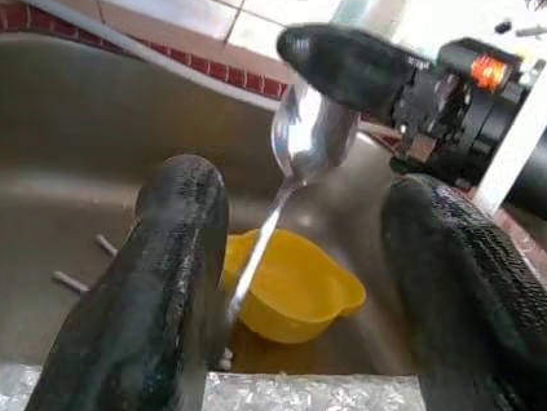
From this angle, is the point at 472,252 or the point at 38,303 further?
the point at 38,303

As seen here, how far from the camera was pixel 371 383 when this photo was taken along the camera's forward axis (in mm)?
184

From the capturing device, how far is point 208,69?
45.7 cm

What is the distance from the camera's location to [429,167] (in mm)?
231

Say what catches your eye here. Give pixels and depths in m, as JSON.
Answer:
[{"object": "spoon", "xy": [300, 146], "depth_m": 0.241}]

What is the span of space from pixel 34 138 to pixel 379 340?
0.361 metres

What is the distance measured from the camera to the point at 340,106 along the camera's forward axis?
22.9 centimetres

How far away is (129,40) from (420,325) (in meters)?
0.384

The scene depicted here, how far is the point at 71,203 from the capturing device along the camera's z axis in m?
0.454

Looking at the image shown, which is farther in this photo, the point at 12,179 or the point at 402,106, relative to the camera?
the point at 12,179

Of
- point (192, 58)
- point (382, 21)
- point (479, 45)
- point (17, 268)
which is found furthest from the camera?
point (382, 21)

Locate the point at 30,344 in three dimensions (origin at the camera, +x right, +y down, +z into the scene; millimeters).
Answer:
(-163, 93, 353)

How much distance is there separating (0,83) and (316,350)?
0.337 meters

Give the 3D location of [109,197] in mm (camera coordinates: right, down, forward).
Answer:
(-152, -8, 478)

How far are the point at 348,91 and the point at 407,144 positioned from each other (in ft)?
0.123

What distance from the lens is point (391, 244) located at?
97 millimetres

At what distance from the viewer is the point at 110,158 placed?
473 mm

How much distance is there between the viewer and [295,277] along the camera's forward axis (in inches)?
19.25
